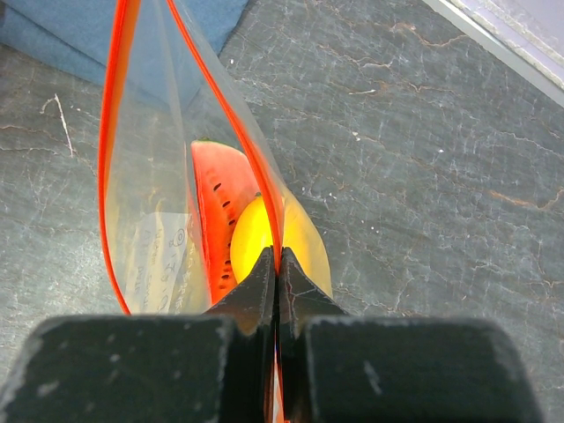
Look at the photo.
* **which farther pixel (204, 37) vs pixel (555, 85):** Pixel (555, 85).
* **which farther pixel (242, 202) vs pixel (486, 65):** Pixel (486, 65).
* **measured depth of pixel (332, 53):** 407 millimeters.
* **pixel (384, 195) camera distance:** 395 millimeters.
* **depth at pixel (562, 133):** 448 millimeters.
